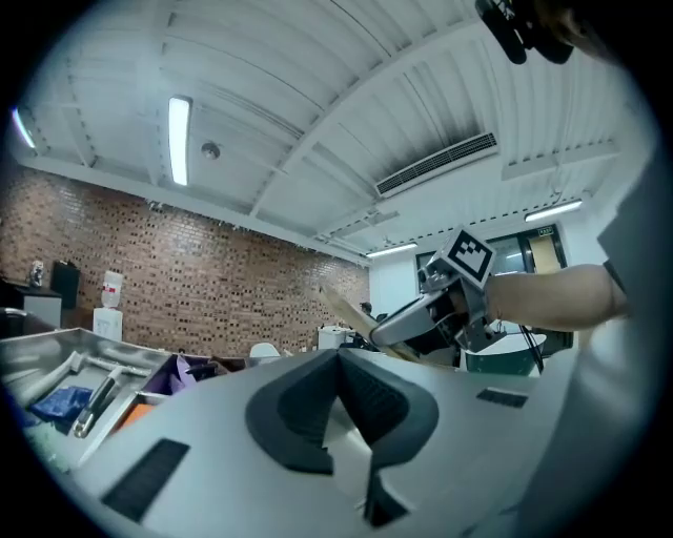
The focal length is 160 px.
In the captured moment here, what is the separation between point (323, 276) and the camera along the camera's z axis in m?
5.082

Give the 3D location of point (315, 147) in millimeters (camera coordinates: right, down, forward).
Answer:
(-409, -1927, 2140)

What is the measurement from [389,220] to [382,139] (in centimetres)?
219.8

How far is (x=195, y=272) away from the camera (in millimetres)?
2624

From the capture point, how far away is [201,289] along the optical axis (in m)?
2.675

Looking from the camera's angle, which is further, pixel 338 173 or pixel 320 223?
pixel 320 223

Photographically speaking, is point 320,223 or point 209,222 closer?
point 209,222

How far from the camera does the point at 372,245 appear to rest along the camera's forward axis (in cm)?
601.4

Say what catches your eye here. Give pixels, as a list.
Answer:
- packet (345,311)

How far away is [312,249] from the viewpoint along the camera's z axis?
494.3 cm

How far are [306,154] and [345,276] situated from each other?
4227mm

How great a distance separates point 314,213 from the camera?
13.234 ft

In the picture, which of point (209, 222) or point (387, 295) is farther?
point (387, 295)

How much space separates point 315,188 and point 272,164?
994mm

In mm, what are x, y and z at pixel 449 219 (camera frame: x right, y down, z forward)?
(3076, -1423, 3916)

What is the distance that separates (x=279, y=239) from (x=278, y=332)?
250.9cm

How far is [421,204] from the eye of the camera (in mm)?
3424

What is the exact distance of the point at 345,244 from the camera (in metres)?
5.497
